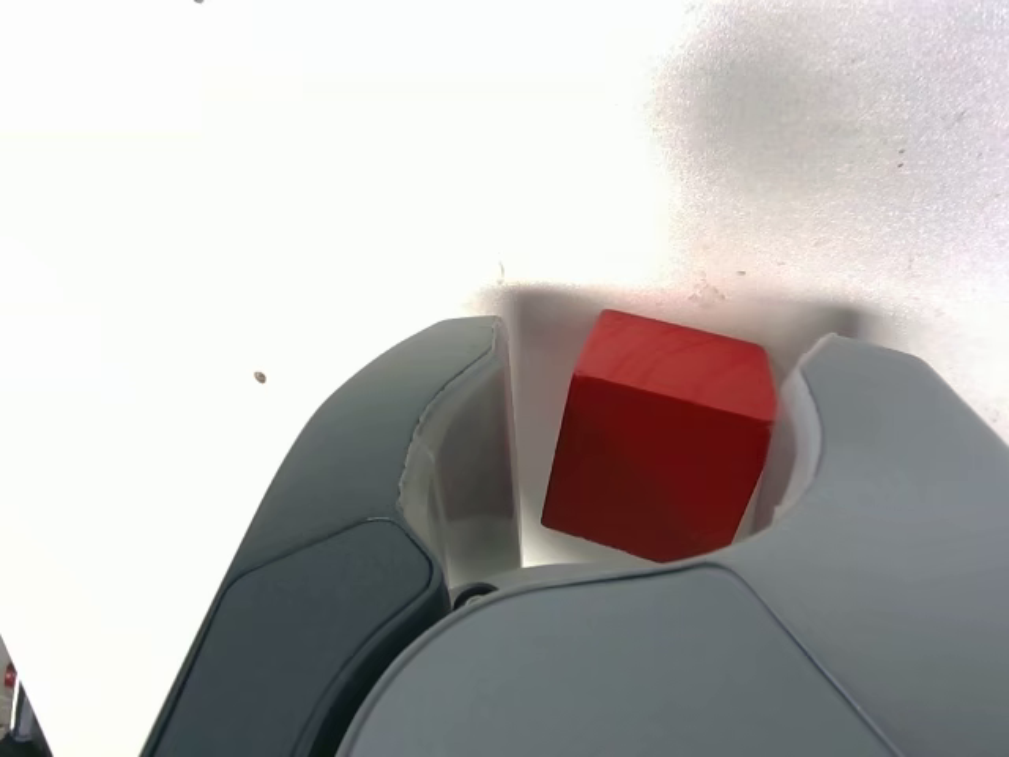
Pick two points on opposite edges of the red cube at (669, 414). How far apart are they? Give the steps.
Physical span ≈ 5.2 cm
Opposite edges: (636, 554), (690, 329)
Apparent span = √((690 − 636)² + (554 − 329)²) = 231 px
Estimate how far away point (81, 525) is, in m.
0.27
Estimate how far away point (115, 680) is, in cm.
31.7
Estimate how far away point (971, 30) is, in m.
0.11
